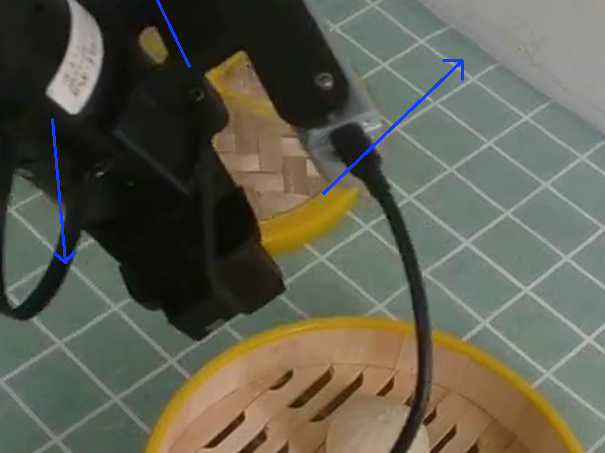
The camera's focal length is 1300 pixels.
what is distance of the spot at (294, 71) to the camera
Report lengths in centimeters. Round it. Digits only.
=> 44
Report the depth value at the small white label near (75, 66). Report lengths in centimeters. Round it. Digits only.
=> 40
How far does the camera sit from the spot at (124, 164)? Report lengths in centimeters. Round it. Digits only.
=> 43
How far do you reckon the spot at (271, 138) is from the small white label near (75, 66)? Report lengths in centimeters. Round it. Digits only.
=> 42
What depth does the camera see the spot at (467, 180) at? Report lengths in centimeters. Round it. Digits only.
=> 85
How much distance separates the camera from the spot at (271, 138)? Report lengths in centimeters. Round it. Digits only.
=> 81
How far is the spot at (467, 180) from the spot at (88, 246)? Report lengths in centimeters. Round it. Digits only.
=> 25
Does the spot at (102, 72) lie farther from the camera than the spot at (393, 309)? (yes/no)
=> no
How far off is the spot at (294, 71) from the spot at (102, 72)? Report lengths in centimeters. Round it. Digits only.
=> 6
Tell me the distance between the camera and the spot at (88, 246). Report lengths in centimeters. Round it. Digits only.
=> 77
